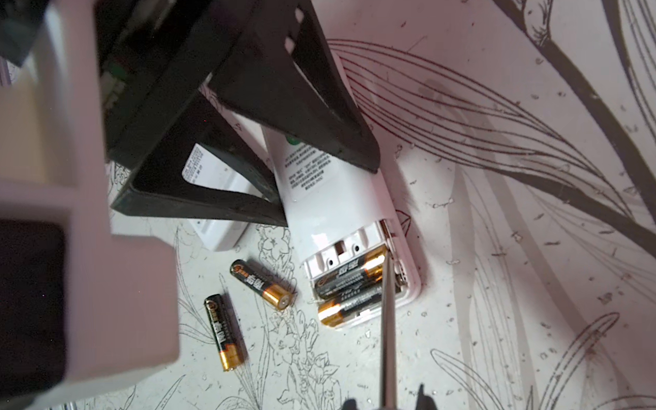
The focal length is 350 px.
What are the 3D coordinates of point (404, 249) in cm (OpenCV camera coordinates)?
(3.5, 1.9, 15.2)

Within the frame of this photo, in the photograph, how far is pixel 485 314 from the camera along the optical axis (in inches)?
5.23

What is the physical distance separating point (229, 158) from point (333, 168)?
0.058 m

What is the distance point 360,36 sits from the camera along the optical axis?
0.604 ft

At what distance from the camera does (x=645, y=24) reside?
10.8 cm

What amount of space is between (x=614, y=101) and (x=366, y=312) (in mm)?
125

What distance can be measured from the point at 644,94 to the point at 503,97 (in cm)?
4.8

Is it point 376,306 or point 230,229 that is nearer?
point 376,306

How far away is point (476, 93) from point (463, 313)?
0.289 feet

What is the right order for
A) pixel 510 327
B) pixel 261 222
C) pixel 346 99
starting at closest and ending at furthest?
pixel 510 327
pixel 346 99
pixel 261 222

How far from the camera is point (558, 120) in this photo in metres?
0.123

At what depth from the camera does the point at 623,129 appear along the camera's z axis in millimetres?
109

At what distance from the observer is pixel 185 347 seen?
0.828 feet

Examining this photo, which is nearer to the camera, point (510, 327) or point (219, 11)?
point (219, 11)

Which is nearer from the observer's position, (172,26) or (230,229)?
(172,26)

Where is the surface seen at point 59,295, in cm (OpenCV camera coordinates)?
(-4.9, 1.6, 7.4)

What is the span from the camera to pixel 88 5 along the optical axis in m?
0.096

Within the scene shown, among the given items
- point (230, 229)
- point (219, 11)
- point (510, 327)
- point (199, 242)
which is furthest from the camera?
point (199, 242)

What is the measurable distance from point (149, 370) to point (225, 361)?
14.3 centimetres

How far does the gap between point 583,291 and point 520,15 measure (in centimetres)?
10.5

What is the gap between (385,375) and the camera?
9.6 cm

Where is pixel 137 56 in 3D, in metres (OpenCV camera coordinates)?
(-0.052, -0.039, 0.109)

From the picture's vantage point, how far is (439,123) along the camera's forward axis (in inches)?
6.01
